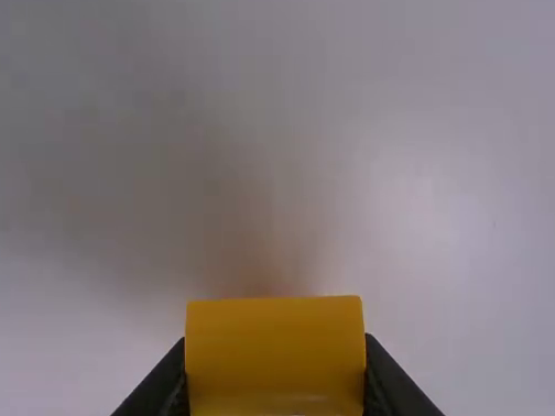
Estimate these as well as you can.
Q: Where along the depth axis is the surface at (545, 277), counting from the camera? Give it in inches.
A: 5.8 in.
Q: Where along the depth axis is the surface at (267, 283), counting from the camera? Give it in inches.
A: 4.5 in.
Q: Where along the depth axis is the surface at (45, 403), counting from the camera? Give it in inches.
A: 4.9 in.
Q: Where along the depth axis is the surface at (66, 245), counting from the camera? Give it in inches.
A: 3.6 in.
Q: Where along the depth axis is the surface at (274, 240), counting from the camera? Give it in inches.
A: 4.2 in.
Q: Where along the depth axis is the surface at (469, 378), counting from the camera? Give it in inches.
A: 7.2 in.
